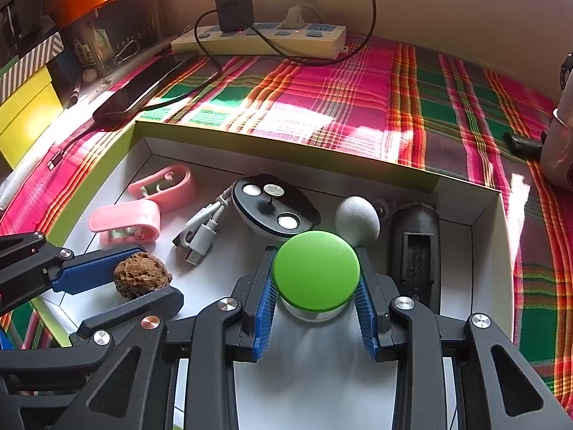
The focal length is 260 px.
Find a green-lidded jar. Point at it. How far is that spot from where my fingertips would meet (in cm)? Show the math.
Where the fingertips would meet: pixel (314, 260), depth ≈ 12.9 cm
Green-lidded jar: pixel (315, 268), depth ≈ 9.4 cm
Ahead = object depth - fingertip depth = 9.4 - 12.9 = -3.5 cm
Right of the fingertips ≈ 0.0 cm
Down from the fingertips ≈ -0.7 cm
Distance = √(ahead² + right² + down²) = √((-3.5)² + 0.0² + (-0.7)²) = 3.6 cm
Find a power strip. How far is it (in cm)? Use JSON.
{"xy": [315, 39], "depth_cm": 26.8}
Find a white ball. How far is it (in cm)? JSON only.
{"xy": [357, 223], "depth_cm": 11.9}
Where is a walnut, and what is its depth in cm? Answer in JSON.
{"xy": [139, 274], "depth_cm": 9.6}
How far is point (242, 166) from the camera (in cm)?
15.7
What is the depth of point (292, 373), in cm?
9.5
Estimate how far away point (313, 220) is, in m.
0.130
